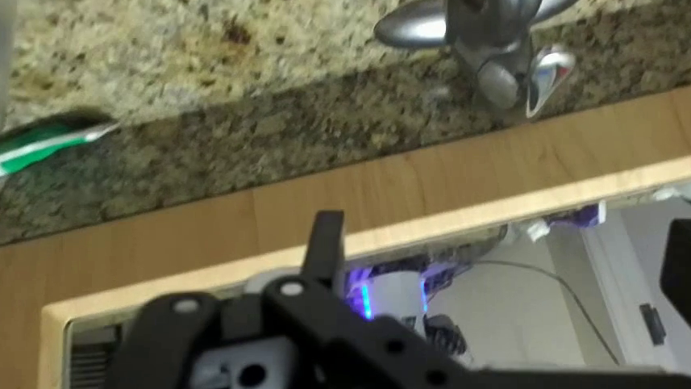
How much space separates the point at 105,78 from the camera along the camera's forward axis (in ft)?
1.492

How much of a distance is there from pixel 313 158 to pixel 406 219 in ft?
0.299

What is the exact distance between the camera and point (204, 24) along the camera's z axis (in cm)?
41.6

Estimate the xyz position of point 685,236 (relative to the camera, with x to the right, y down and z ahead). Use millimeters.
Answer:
(85, 11, 142)

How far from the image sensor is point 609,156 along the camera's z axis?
0.418m

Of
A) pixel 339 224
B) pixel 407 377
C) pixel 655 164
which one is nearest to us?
pixel 407 377

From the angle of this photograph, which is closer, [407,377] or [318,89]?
[407,377]

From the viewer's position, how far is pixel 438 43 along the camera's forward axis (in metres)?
0.439

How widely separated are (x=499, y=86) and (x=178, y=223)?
0.263 metres

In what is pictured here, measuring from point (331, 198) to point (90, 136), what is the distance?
19.5 cm

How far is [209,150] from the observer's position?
0.491 m

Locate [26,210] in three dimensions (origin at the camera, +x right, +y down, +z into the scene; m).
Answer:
(-0.254, 0.012, 0.504)

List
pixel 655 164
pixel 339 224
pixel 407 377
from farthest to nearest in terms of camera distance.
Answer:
1. pixel 655 164
2. pixel 339 224
3. pixel 407 377

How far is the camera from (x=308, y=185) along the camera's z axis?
0.462m

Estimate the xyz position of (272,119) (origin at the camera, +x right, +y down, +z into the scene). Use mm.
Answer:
(-59, -62, 490)

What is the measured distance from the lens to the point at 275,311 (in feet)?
0.365

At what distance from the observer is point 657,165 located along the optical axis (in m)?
0.409

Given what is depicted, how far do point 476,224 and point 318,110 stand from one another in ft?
0.519

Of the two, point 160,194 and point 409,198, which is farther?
point 160,194

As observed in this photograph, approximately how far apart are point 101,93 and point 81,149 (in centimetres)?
7.1

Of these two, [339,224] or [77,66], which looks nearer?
[339,224]

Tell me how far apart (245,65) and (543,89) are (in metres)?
0.238

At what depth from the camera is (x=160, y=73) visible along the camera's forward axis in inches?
18.01
